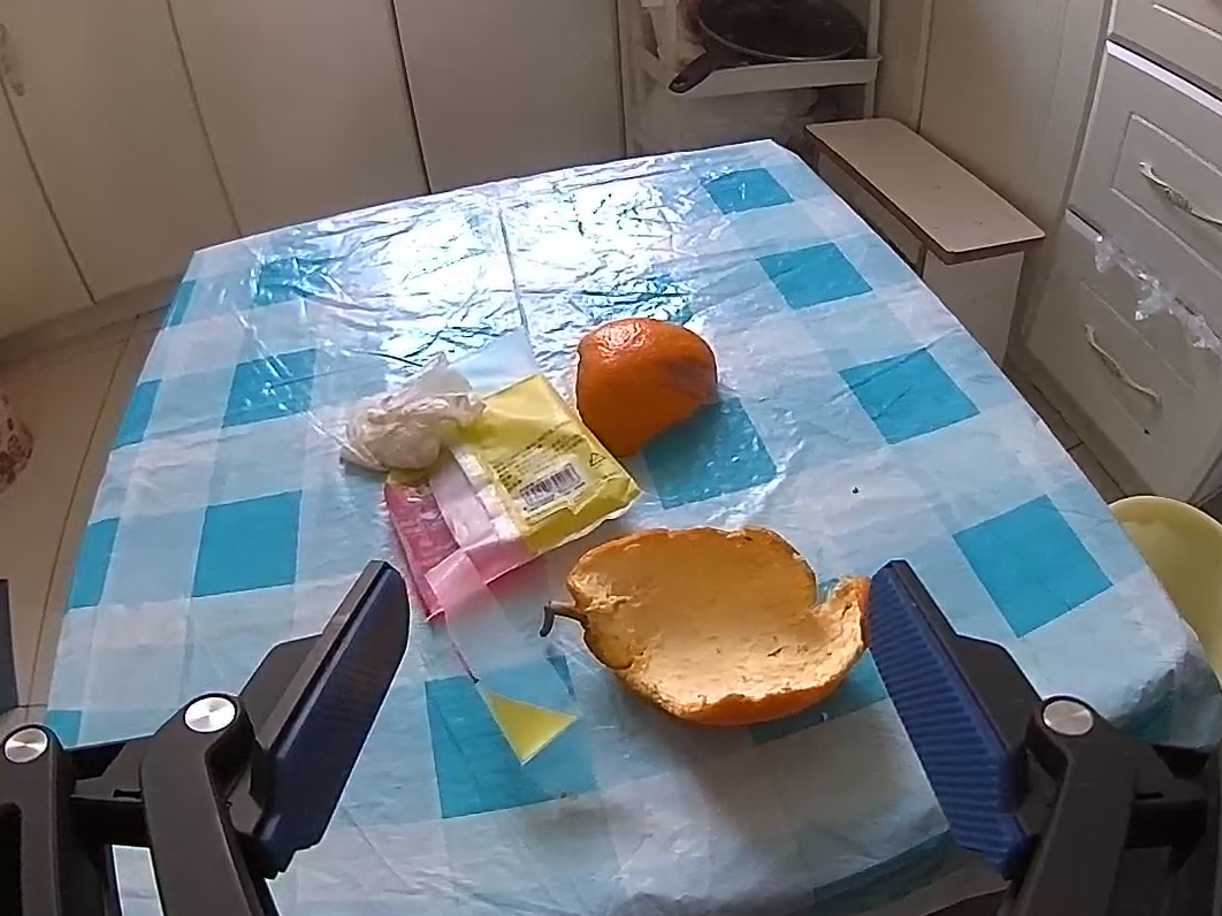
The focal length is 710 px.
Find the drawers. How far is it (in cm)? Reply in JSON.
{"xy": [1201, 211], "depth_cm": 52.6}
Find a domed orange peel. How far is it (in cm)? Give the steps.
Pixel: (643, 386)
Edges: (580, 414), (699, 334)
Size in pixels = sqrt((699 - 580)^2 + (414 - 334)^2) = 143 px
Physical size ≈ 7.1 cm
Distance = focal length * physical size / size in pixels = 710 * 7.1 / 143 = 35.3 cm
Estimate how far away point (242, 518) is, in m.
0.304
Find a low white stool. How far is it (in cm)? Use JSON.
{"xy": [926, 201], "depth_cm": 82.6}
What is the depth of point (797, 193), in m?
0.498
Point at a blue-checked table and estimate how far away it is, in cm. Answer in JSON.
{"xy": [753, 280], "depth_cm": 42.6}
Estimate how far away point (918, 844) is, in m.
0.185
